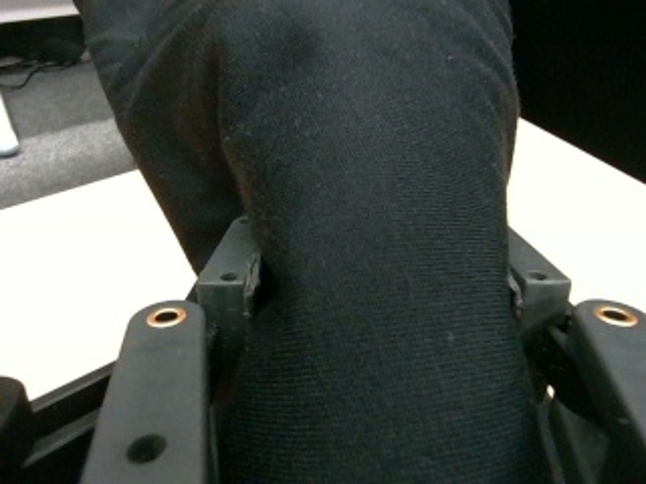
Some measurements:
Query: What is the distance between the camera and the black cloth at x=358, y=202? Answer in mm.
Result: 74 millimeters
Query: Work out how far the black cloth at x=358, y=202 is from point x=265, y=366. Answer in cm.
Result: 3.1 centimeters
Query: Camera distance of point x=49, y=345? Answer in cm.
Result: 23.6 centimeters
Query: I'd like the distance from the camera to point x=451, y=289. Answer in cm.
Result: 7.1 centimeters
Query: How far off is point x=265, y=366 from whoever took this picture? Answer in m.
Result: 0.070 meters
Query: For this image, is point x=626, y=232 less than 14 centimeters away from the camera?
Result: no
